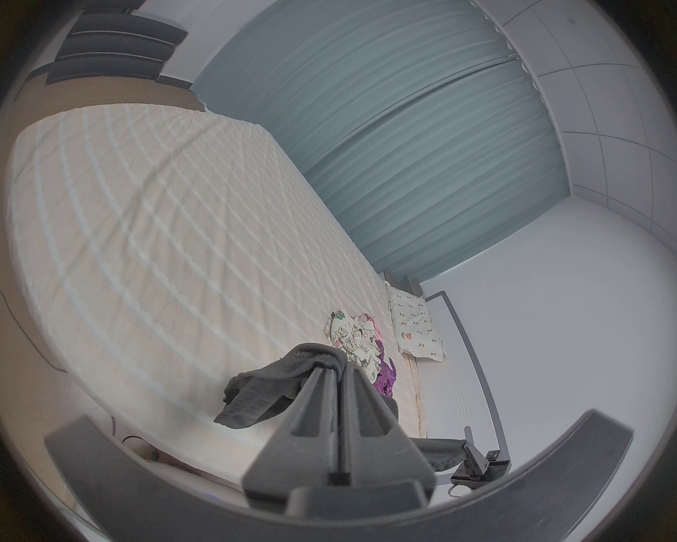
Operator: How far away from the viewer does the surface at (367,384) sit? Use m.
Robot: I'd estimate 0.07 m.
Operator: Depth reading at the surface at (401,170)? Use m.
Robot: Roughly 1.41 m from the viewpoint.
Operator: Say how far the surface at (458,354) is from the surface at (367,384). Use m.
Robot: Just about 1.41 m.
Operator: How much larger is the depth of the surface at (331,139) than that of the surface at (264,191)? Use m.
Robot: It's 0.64 m farther away.
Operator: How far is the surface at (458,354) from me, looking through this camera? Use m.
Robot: It's roughly 1.07 m from the lens.
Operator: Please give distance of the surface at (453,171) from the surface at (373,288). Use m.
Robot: ~1.26 m
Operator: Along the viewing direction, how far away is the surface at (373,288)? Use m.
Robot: Approximately 1.31 m.
